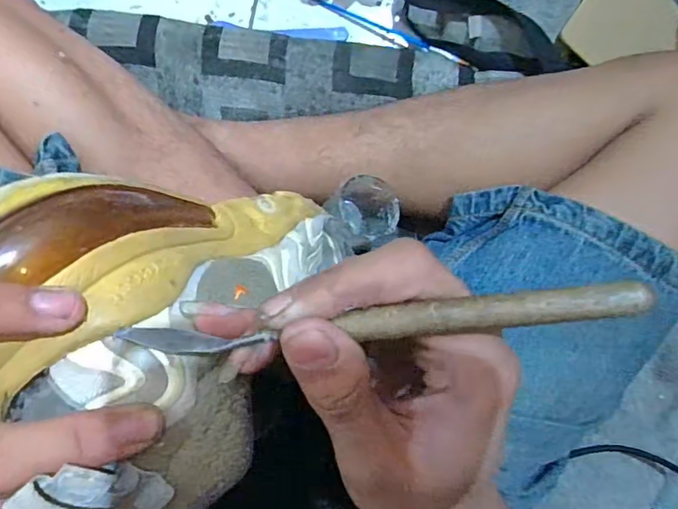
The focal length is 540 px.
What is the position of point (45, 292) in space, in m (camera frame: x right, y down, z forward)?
(-0.084, 0.011, 0.154)

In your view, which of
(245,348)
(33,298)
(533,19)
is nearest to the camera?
(33,298)

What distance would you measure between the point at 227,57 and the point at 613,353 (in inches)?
15.03

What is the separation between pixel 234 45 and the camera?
0.46m

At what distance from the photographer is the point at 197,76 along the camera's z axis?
465mm

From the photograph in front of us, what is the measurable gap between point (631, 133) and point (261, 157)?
0.901 ft

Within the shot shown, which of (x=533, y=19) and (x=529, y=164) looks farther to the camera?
(x=533, y=19)

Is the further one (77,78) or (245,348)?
(77,78)

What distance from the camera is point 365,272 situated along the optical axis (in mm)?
153

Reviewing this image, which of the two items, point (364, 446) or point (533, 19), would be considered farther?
point (533, 19)

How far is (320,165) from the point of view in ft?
1.41

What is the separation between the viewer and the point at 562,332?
14.05 inches

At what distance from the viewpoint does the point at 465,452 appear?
0.549 ft

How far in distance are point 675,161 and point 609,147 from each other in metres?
0.04

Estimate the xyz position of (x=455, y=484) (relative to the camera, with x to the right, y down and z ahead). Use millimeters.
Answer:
(37, 73, 171)

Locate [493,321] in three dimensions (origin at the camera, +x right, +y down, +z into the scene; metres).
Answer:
(0.043, 0.019, 0.148)

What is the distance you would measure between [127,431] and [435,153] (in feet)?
1.04

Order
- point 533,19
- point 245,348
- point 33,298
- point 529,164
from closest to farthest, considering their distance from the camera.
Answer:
point 33,298
point 245,348
point 529,164
point 533,19

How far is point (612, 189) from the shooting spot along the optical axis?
0.38 meters

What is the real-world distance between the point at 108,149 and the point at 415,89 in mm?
262

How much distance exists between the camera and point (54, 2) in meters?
0.48

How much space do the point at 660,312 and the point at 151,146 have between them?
371 millimetres

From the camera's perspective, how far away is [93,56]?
1.214 feet
